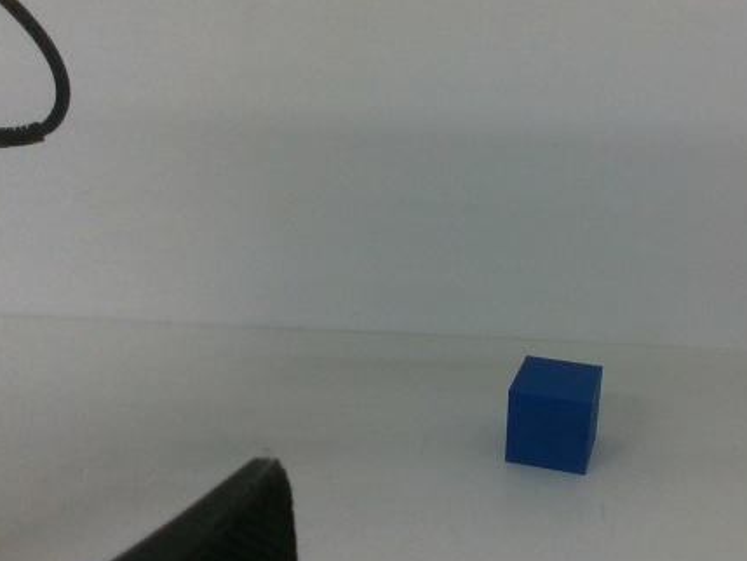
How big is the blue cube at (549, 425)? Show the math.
True size ~ 6.6 cm
Edge pixels: (544, 467), (559, 361)
Size in the image = sqrt((559 - 544)**2 + (467 - 361)**2) = 107 px
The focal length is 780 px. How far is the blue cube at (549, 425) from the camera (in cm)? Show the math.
Depth = focal length * true size / size in the image = 780 * 6.6 / 107 = 48.1 cm
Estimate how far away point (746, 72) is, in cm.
57.2
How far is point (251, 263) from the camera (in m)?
0.65
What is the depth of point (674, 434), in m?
0.52
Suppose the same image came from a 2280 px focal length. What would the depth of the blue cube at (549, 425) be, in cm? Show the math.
Depth = focal length * true size / size in the image = 2280 * 6.6 / 107 = 140.6 cm
